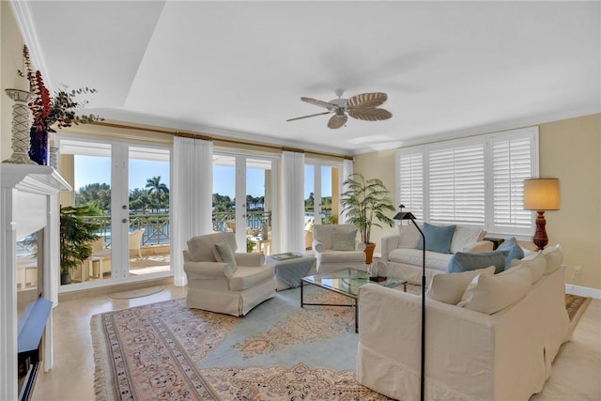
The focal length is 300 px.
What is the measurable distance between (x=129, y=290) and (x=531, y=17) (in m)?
5.26

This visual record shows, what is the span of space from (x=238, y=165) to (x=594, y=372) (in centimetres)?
503

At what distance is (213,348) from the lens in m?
2.63

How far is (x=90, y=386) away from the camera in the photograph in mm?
2145

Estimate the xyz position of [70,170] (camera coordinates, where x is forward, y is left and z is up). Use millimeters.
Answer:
(4016, 3055, 400)

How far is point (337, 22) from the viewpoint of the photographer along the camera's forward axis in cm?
208

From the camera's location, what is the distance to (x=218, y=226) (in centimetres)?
527

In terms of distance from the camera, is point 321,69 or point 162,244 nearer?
point 321,69

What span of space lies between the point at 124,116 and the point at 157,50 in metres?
2.16

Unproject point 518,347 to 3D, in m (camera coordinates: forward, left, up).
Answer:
(1.76, -1.27, -0.85)

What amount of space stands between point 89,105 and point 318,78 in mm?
2818

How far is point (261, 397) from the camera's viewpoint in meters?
2.00

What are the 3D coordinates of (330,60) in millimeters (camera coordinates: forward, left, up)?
(2629, -258, 1219)

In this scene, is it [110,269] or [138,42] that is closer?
[138,42]

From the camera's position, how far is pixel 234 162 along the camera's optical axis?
5469mm

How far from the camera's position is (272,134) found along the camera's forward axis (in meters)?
5.47

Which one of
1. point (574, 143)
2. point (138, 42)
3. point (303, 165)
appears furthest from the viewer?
point (303, 165)

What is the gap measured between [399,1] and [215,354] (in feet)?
9.63

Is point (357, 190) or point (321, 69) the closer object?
point (321, 69)

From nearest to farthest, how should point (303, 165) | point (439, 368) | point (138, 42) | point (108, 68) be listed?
1. point (439, 368)
2. point (138, 42)
3. point (108, 68)
4. point (303, 165)

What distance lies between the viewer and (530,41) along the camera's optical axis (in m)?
2.33

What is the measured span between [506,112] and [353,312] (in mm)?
3419

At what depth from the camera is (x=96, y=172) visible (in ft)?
13.8
